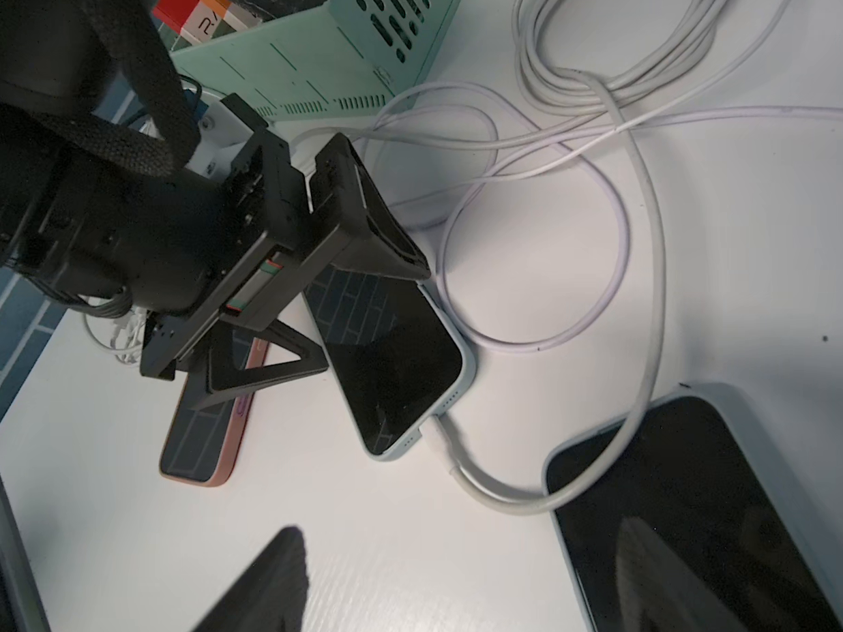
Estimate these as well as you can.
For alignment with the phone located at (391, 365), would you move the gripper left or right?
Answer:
left
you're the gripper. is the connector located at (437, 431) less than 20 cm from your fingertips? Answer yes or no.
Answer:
Yes.
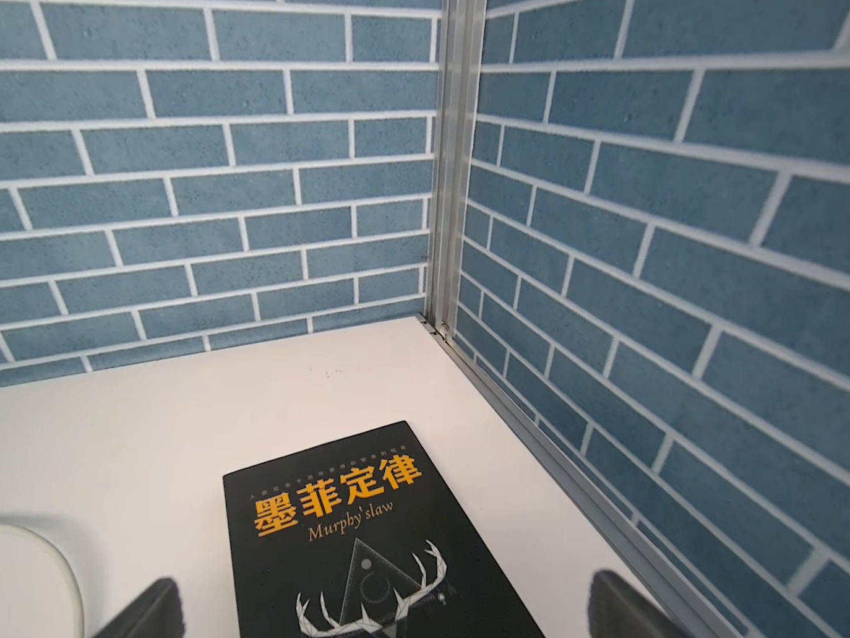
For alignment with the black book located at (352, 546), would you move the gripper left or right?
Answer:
left
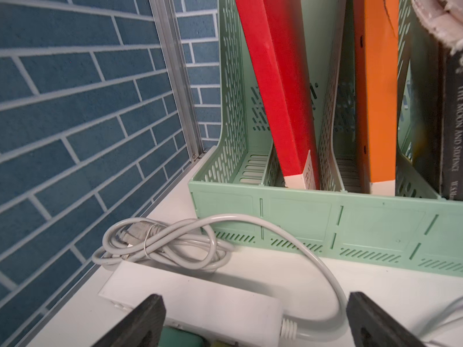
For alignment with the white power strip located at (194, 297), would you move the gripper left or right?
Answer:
left
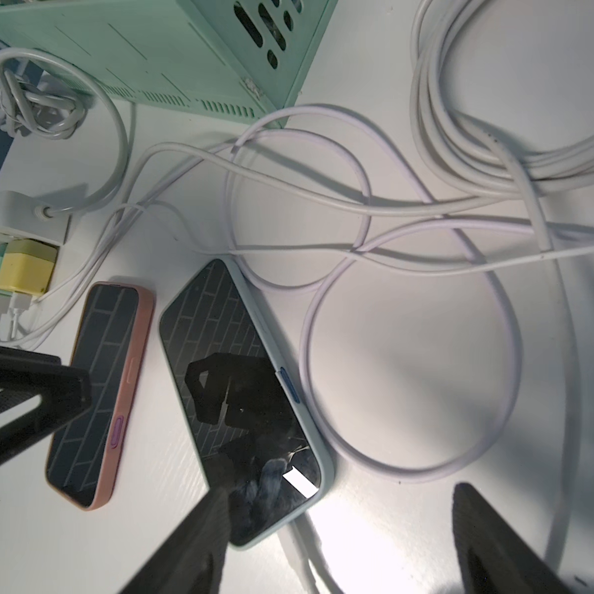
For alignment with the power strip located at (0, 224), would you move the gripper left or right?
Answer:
left
